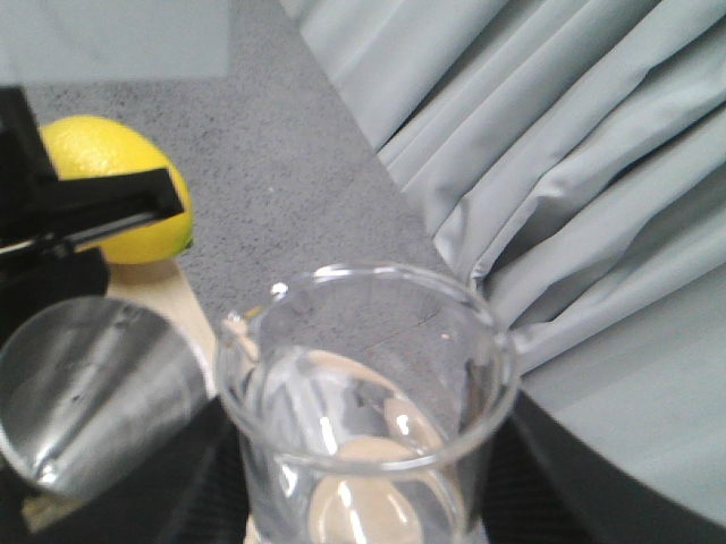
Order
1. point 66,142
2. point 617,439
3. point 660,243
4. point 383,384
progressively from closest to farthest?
point 383,384 → point 66,142 → point 660,243 → point 617,439

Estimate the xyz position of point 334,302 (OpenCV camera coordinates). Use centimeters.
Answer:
(-0.7, 0.9, 11.7)

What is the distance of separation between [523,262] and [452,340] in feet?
1.44

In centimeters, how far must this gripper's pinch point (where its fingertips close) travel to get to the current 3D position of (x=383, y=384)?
1.2

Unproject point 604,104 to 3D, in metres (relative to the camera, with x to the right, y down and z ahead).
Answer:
(0.193, -0.127, 0.458)

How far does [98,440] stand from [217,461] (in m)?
0.07

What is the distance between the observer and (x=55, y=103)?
0.36 metres

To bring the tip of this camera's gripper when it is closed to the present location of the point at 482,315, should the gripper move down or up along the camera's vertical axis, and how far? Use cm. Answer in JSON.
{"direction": "up", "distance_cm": 2.1}

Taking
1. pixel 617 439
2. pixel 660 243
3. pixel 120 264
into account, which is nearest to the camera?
pixel 120 264

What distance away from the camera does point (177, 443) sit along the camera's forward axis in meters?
0.09

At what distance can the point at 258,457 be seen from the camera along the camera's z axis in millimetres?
91

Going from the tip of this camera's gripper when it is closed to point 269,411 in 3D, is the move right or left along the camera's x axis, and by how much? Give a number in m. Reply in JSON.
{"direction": "left", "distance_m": 0.021}

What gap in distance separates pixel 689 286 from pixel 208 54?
480mm

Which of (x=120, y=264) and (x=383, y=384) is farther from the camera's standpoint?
(x=120, y=264)

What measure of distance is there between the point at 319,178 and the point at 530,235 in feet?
0.67

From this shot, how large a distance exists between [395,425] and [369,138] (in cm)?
53.1

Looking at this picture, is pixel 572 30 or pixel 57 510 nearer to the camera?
pixel 57 510

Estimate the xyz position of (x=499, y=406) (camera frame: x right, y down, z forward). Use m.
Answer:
(0.023, 0.025, 0.096)

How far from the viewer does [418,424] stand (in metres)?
0.13

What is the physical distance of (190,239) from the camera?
288 mm

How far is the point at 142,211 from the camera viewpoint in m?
0.20

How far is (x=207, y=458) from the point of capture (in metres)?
0.08

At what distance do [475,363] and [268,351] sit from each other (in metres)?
0.04

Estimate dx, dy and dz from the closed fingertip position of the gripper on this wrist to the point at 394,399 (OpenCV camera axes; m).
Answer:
(0.006, 0.001, 0.012)

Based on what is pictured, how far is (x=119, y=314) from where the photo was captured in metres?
0.14

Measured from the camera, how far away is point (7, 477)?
13.7 cm

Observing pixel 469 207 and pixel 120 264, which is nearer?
pixel 120 264
